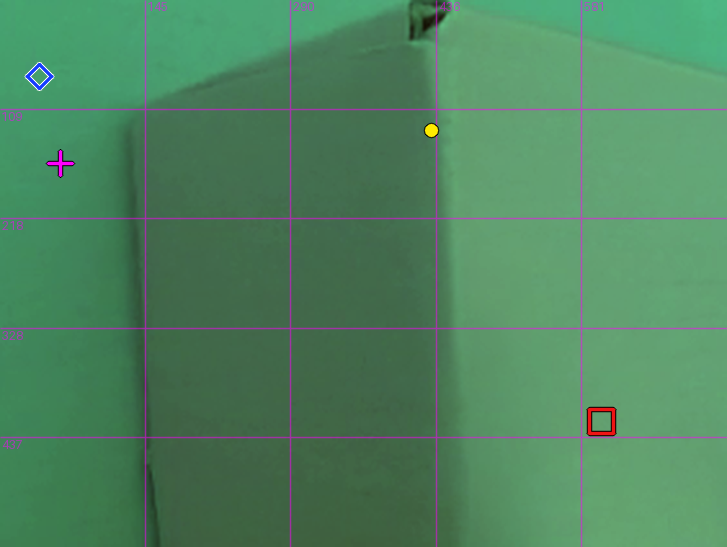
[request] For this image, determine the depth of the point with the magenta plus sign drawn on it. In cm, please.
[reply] 10.1 centimeters
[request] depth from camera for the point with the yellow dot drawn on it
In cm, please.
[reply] 7.8 centimeters
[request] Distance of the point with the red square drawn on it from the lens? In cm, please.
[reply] 9.6 centimeters
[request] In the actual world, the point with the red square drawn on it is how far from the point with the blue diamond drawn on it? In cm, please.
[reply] 6.4 centimeters
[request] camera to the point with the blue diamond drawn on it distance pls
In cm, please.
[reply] 10.0 centimeters
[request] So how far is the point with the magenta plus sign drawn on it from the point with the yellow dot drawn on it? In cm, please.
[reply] 4.2 centimeters
